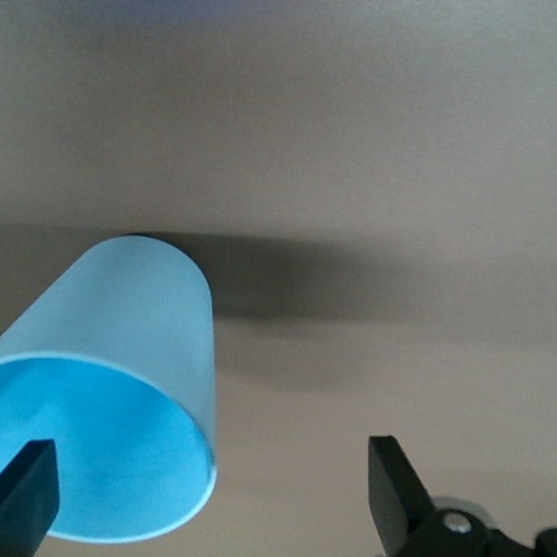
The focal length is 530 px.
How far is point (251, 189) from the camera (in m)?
0.190
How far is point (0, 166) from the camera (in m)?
0.191
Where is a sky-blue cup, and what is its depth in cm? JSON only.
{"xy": [134, 423], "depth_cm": 19.3}
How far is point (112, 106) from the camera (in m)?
0.178
